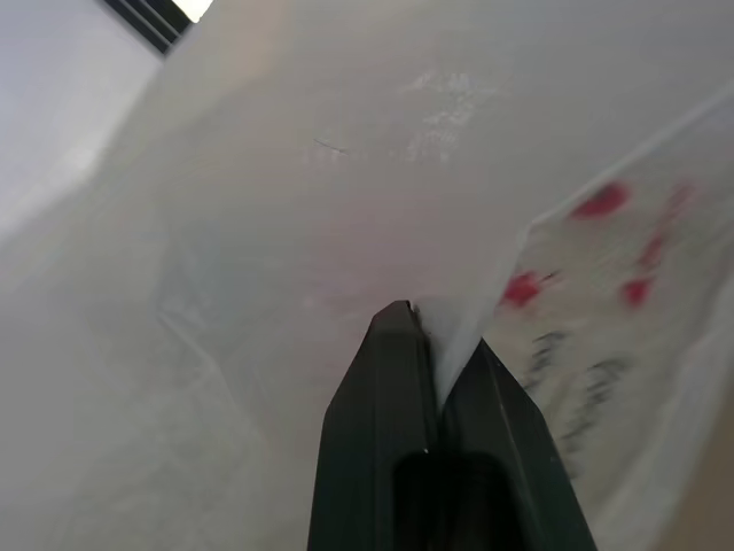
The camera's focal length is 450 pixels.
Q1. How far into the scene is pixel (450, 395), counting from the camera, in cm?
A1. 6.6 cm.

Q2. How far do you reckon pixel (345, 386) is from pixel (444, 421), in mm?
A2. 15 mm.

